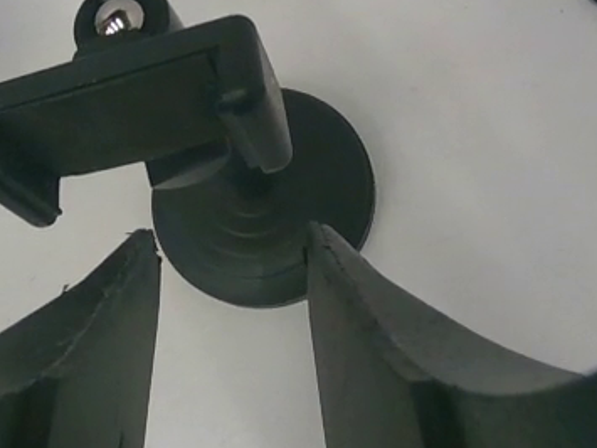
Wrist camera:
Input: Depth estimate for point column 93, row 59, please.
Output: 14.4 centimeters
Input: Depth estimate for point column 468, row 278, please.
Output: 31.1 centimeters
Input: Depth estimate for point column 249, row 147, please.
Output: 15.1 centimeters
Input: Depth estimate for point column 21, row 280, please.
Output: 34.5 centimeters
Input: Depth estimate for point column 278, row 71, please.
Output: 35.0 centimeters
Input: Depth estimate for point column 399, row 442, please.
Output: 6.4 centimeters
